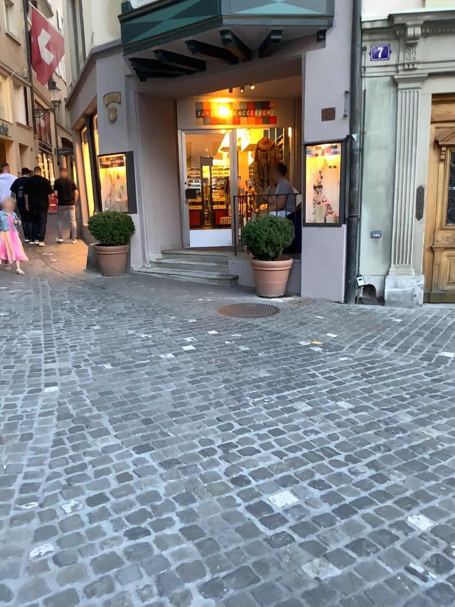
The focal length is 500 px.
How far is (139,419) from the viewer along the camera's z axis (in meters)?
2.98

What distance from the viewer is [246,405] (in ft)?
10.5

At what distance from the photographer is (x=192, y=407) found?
10.4ft

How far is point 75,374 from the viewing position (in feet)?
12.2

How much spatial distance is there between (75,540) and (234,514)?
626mm

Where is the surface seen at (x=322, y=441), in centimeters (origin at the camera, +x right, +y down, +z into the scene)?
(52, 78, 273)

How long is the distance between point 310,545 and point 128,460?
1025mm

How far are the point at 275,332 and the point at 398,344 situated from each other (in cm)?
115

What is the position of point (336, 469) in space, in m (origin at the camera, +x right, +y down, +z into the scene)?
(0.53, 0.83, 2.44)

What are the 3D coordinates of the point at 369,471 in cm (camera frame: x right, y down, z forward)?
(69, 84, 242)

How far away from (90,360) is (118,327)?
3.20 feet

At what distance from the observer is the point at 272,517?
2055mm

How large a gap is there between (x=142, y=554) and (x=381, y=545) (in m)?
0.89

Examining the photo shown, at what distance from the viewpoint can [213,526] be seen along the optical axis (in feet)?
6.54

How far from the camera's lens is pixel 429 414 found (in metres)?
3.09

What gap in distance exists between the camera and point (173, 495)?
2.21m

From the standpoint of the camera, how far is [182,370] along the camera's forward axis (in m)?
3.83

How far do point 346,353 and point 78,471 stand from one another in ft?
8.56
